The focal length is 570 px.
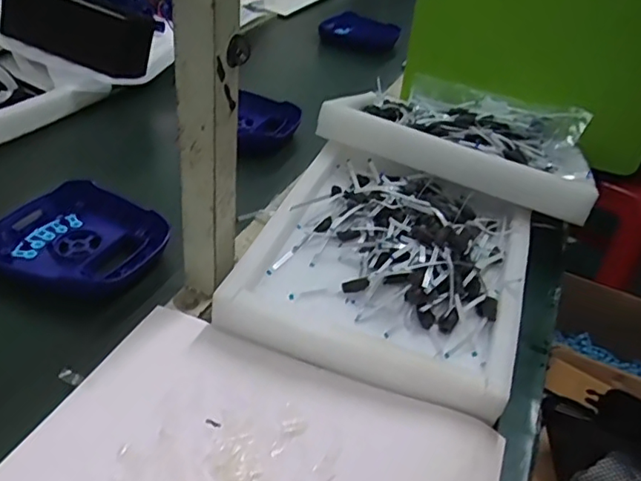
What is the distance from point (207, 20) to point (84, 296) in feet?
1.018

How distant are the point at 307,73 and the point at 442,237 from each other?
2.872 ft

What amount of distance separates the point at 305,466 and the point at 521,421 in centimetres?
21.0

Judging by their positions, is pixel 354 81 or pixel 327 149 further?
pixel 354 81

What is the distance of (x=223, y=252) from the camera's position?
591 mm

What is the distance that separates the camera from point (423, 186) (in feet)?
2.362

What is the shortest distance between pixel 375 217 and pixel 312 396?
0.235m

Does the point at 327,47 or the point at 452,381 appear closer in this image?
the point at 452,381

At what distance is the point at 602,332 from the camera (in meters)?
1.461

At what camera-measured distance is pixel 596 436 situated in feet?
1.932

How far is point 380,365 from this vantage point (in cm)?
52.6

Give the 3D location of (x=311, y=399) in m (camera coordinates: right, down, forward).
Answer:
(-0.008, 0.144, 0.516)

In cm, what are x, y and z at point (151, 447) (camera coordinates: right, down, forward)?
(-13.9, 17.1, 46.8)

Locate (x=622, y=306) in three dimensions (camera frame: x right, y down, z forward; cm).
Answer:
(73.7, 16.2, 139.0)

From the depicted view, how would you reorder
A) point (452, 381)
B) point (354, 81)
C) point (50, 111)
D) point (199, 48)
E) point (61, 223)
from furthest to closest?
point (354, 81) > point (50, 111) > point (61, 223) > point (452, 381) > point (199, 48)

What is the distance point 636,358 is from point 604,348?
0.083 metres

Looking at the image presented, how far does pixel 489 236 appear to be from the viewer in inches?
27.08

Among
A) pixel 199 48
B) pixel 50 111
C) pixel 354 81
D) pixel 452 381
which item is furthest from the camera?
pixel 354 81

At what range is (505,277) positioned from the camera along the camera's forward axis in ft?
1.975

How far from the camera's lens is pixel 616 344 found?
1472 millimetres

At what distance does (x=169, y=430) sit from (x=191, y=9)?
1.131 ft

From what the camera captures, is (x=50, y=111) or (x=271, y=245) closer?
(x=271, y=245)

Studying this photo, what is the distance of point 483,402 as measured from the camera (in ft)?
1.651
